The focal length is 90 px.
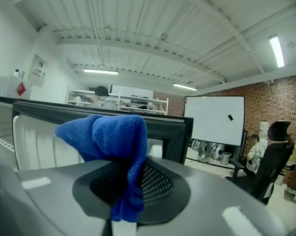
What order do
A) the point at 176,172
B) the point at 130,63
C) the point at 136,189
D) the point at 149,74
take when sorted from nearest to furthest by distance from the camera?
1. the point at 176,172
2. the point at 136,189
3. the point at 130,63
4. the point at 149,74

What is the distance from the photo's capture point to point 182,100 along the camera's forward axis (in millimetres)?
4083

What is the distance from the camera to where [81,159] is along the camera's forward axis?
11.8 centimetres

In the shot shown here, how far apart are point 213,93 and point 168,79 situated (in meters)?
1.96

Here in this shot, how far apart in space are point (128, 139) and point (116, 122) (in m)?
0.02

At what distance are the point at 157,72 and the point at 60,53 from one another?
10.625ft

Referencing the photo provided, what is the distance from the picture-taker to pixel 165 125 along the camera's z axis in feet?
0.38

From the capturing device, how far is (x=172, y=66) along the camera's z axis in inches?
102.63

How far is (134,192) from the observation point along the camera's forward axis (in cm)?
9.1

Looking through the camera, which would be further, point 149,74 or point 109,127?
point 149,74

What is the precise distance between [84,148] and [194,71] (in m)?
3.47

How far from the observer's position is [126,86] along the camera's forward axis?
3451 millimetres

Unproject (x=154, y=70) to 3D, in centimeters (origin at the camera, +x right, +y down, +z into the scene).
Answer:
(27.0, -167.8, 303.0)

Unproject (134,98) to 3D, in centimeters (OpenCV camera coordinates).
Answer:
(-49.8, -70.3, 322.9)

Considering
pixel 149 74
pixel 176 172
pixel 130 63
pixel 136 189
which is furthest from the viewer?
pixel 149 74

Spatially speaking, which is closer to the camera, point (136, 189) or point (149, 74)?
point (136, 189)

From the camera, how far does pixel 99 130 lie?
0.263 feet

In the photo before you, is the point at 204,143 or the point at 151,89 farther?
the point at 151,89

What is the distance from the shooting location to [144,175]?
0.09m

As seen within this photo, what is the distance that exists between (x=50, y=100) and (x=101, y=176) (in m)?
3.09

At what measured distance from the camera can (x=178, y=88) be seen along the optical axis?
3.92 metres

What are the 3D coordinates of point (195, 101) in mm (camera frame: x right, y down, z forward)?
(1015, -333, 1862)

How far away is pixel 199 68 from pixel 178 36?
1342 mm
